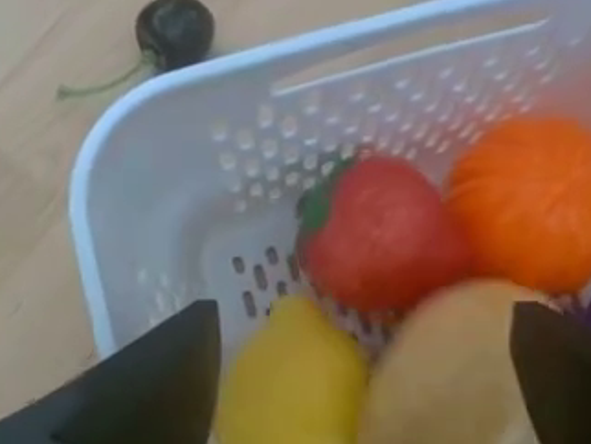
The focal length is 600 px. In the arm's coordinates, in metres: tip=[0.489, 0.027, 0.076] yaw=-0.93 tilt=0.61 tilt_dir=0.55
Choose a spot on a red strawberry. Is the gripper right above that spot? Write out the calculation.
Red strawberry: at (382, 233)
Where the gripper would land: (327, 345)
Error right in the picture ≈ 0.014 m
Error up in the picture ≈ 0.028 m
Picture right, in the arm's axes = (cos(yaw), sin(yaw)) = (cos(-0.93), sin(-0.93)) = (0.598, -0.802)
Picture up, in the arm's axes = (-sin(yaw), cos(yaw)) = (0.802, 0.598)
Move = error right × picture right + error up × picture up = 0.014 × (0.598, -0.802) + 0.028 × (0.802, 0.598) = (0.031, 0.006) m
Goal = tip + move = (0.489, 0.027) + (0.031, 0.006) = (0.520, 0.033) m
Length of the move = √(0.031² + 0.006²) = 0.032 m
Lined up (within 0.02 m)? 0.032 ≥ 0.02, so no
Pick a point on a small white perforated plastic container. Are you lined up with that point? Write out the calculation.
Small white perforated plastic container: at (358, 107)
Where the gripper would land: (327, 345)
Error right in the picture ≈ 0.004 m
Error up in the picture ≈ 0.053 m
Picture right, in the arm's axes = (cos(yaw), sin(yaw)) = (cos(-0.93), sin(-0.93)) = (0.598, -0.802)
Picture up, in the arm's axes = (-sin(yaw), cos(yaw)) = (0.802, 0.598)
Move = error right × picture right + error up × picture up = 0.004 × (0.598, -0.802) + 0.053 × (0.802, 0.598) = (0.045, 0.028) m
Goal = tip + move = (0.489, 0.027) + (0.045, 0.028) = (0.534, 0.055) m
Length of the move = √(0.045² + 0.028²) = 0.053 m
Lined up (within 0.02 m)? 0.053 ≥ 0.02, so no
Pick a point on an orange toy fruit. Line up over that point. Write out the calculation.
Orange toy fruit: at (542, 200)
Where the gripper would land: (327, 345)
Error right in the picture ≈ 0.059 m
Error up in the picture ≈ 0.039 m
Picture right, in the arm's axes = (cos(yaw), sin(yaw)) = (cos(-0.93), sin(-0.93)) = (0.598, -0.802)
Picture up, in the arm's axes = (-sin(yaw), cos(yaw)) = (0.802, 0.598)
Move = error right × picture right + error up × picture up = 0.059 × (0.598, -0.802) + 0.039 × (0.802, 0.598) = (0.067, -0.024) m
Goal = tip + move = (0.489, 0.027) + (0.067, -0.024) = (0.556, 0.003) m
Length of the move = √(0.067² + (-0.024)²) = 0.071 m
Lined up before moving (within 0.02 m)? 0.071 ≥ 0.02, so no
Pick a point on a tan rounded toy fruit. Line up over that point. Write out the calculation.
Tan rounded toy fruit: at (450, 404)
Where the gripper would land: (327, 345)
Error right in the picture ≈ 0.026 m
Error up in the picture ≈ -0.013 m
Picture right, in the arm's axes = (cos(yaw), sin(yaw)) = (cos(-0.93), sin(-0.93)) = (0.598, -0.802)
Picture up, in the arm's axes = (-sin(yaw), cos(yaw)) = (0.802, 0.598)
Move = error right × picture right + error up × picture up = 0.026 × (0.598, -0.802) + (-0.013) × (0.802, 0.598) = (0.005, -0.029) m
Goal = tip + move = (0.489, 0.027) + (0.005, -0.029) = (0.494, -0.002) m
Length of the move = √(0.005² + (-0.029)²) = 0.029 m
Lined up before moving (within 0.02 m)? 0.029 ≥ 0.02, so no
